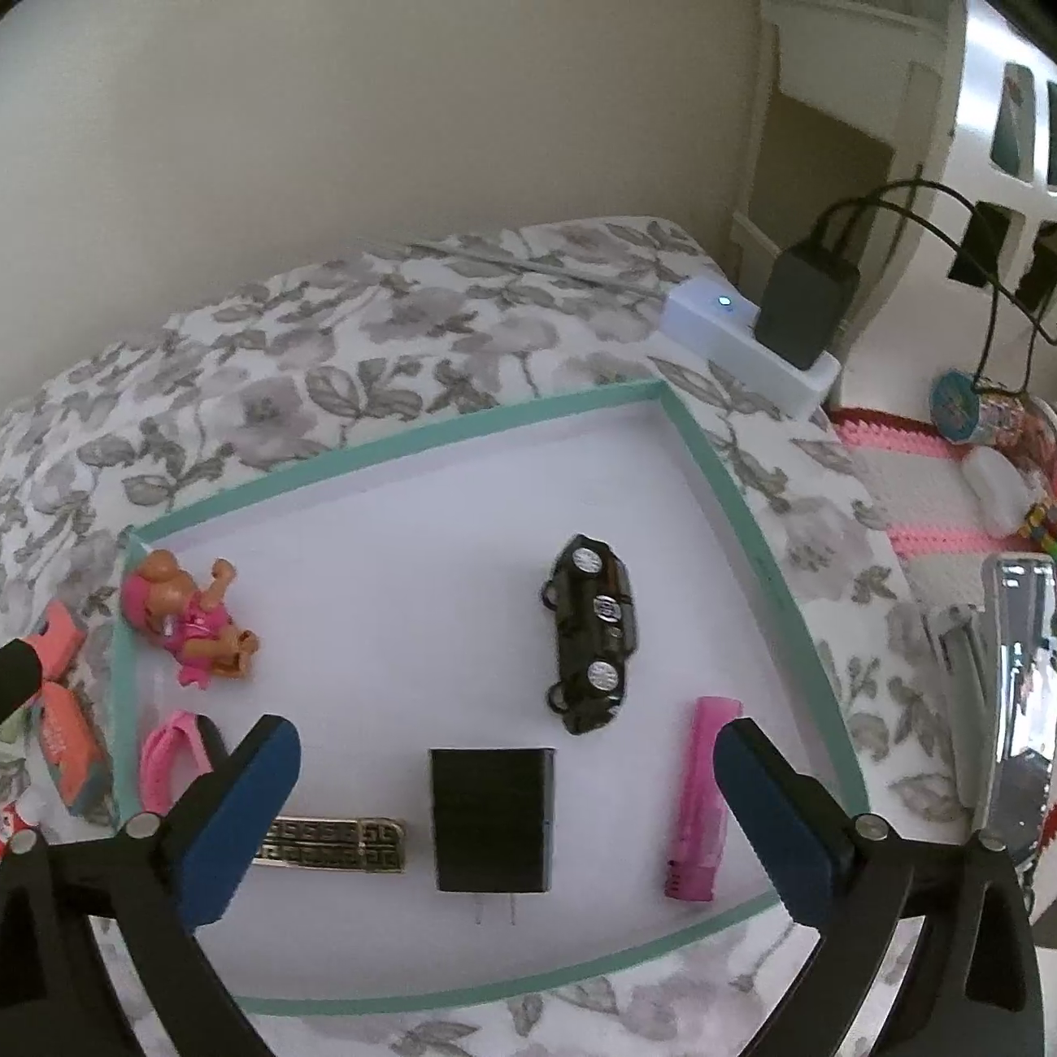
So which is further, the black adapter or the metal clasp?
the black adapter

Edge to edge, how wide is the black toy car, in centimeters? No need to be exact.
3 cm

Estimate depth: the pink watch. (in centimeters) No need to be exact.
18 cm

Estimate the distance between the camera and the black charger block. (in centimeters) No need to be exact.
15 cm

